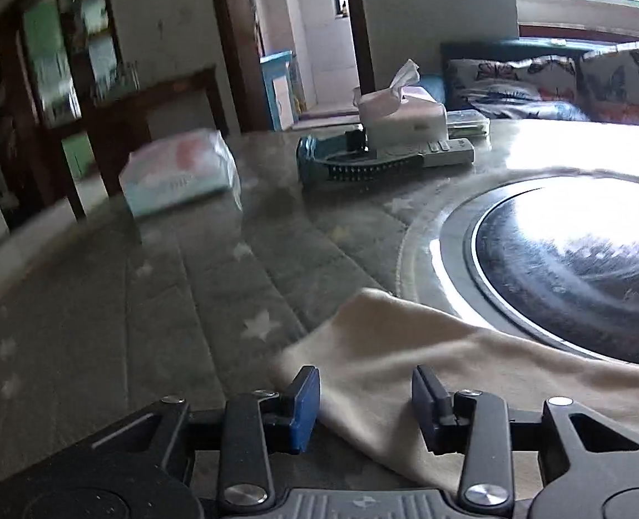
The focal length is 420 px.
Find the depth of point 29,123. [metres] 3.1 meters
By how much does the camera's distance to point 225,14 exceed its distance to point 483,1 in metres? 0.4 meters
How far into the scene is point 628,16, counting from the camera in metres? 1.7 meters
If I'm looking through this camera, how far away is point 254,72 in metres? 2.3 meters
From the camera, how far is point 352,179 in metres? 0.4 meters
How far away does point 575,326 sit from the point where this was shot in metres? 0.2 meters
For the log: distance between point 254,72 and point 628,16 in metres? 2.4 meters
